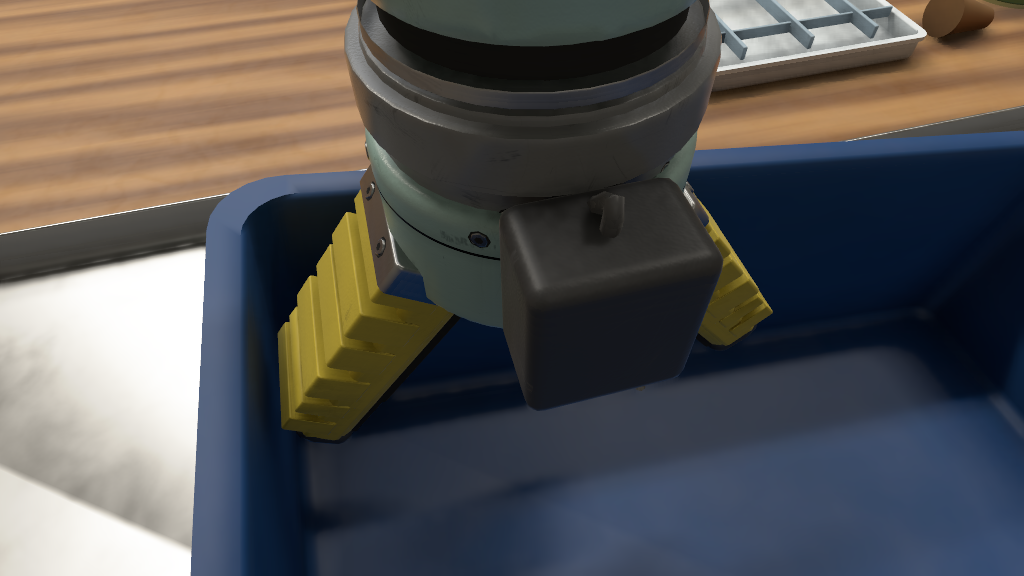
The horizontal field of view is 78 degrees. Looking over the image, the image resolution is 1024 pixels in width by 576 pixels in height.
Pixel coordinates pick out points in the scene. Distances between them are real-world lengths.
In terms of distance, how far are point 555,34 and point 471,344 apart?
0.696 ft

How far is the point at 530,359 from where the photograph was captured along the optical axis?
0.104 metres

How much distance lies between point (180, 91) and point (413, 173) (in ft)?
1.773

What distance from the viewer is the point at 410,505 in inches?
10.46

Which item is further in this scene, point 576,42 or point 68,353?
point 68,353

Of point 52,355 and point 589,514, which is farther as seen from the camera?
point 52,355

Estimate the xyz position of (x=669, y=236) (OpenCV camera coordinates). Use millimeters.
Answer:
(25, -8, 98)

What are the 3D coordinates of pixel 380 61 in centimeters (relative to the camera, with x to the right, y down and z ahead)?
(-2.2, -3.7, 10.4)

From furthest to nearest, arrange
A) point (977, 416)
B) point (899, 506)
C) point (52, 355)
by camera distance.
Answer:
point (52, 355)
point (977, 416)
point (899, 506)

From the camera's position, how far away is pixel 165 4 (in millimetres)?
657

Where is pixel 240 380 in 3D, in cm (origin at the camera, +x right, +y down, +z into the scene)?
(-6.7, 2.3, 15.5)

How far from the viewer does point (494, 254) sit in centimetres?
11.8

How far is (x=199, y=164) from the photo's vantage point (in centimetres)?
49.4

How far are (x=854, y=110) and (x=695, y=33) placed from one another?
0.501 metres

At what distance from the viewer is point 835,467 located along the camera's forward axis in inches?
12.05

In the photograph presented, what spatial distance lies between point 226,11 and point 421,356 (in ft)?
2.056

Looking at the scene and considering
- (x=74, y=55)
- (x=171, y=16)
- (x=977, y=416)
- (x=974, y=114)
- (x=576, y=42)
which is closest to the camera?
(x=576, y=42)

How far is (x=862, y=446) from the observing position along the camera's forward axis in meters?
0.316

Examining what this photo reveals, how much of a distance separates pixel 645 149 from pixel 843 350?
308 millimetres

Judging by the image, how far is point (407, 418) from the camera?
29.2 centimetres

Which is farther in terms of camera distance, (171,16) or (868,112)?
(171,16)

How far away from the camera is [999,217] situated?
12.96 inches

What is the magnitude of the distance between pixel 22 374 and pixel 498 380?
0.937ft
